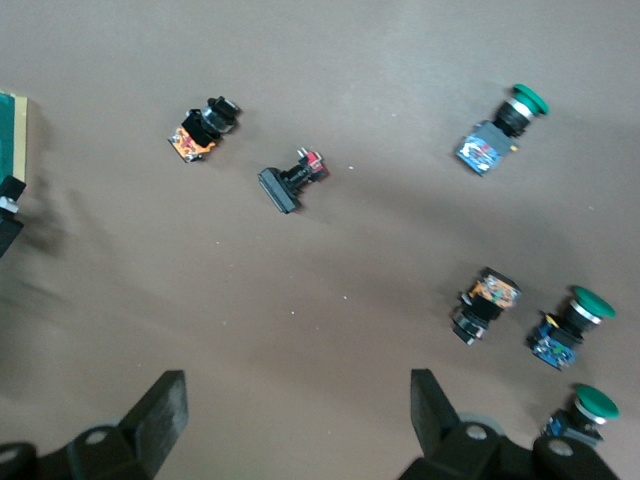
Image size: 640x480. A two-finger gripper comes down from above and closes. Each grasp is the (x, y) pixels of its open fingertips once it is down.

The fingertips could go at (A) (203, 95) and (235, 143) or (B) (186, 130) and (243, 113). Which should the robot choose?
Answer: A

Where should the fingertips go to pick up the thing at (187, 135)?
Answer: [[192, 105], [225, 148]]

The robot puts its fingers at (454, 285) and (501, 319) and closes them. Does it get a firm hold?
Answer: Yes

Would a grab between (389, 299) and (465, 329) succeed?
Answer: No

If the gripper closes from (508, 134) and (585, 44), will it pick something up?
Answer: No

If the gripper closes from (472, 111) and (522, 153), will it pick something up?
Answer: Yes

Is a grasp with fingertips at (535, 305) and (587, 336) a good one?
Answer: Yes

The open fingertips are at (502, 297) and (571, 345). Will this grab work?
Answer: No

